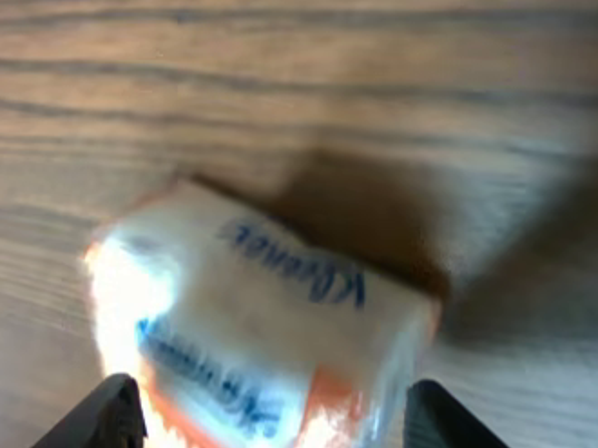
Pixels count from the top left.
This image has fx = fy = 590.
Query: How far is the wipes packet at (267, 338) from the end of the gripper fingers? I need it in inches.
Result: About 0.7in straight-line.
